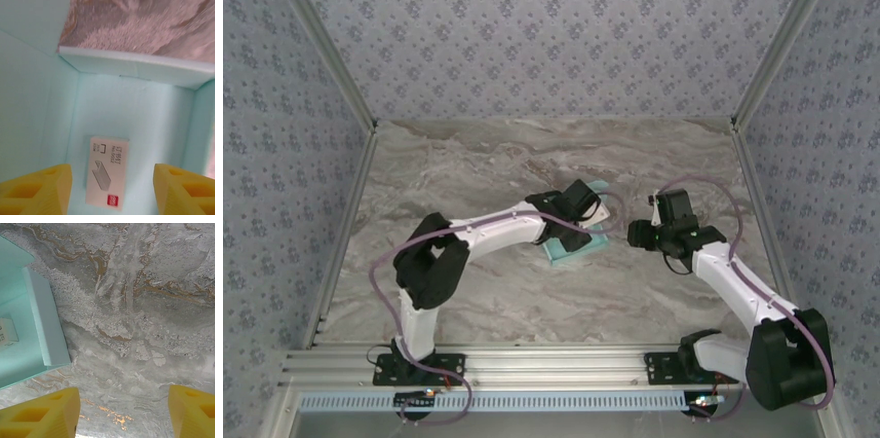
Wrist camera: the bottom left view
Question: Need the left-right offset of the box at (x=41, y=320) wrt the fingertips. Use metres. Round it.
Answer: 0.07 metres to the left

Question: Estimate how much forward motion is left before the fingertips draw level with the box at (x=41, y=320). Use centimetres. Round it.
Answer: 9 centimetres

